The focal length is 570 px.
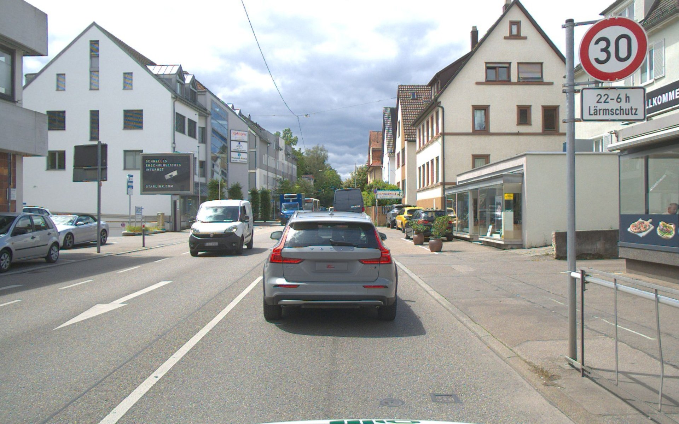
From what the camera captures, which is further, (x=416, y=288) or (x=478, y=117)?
(x=478, y=117)

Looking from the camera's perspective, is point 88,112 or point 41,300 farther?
point 88,112

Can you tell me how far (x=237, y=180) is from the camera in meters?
59.1

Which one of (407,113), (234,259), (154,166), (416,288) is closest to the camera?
(416,288)

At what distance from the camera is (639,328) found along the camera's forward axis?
7.05m

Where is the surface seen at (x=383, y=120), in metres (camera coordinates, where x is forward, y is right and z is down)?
(72.33, 4.93, -10.63)

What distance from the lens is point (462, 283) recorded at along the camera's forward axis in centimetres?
1176

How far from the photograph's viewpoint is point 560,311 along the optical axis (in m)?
8.42

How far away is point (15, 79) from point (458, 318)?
19.4 metres

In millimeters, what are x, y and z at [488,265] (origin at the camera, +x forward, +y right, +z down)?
(15254, 3846, 1442)

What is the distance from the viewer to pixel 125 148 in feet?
157

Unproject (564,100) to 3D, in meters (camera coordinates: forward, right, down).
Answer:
(34.84, 13.41, -6.29)

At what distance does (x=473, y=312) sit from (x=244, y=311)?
342 cm

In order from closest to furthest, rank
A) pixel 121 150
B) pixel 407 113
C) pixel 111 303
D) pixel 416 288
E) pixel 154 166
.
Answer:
pixel 111 303, pixel 416 288, pixel 154 166, pixel 121 150, pixel 407 113

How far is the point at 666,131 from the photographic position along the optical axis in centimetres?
1059

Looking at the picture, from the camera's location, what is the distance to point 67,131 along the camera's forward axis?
158 feet

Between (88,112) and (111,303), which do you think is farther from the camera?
(88,112)

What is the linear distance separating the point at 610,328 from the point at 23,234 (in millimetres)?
14283

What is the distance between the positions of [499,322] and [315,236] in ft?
9.04

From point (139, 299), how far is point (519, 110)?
98.1 ft

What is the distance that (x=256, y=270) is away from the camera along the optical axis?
48.1 ft

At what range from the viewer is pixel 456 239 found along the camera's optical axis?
26.6 m

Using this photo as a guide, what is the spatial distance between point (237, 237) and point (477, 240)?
10.7 metres
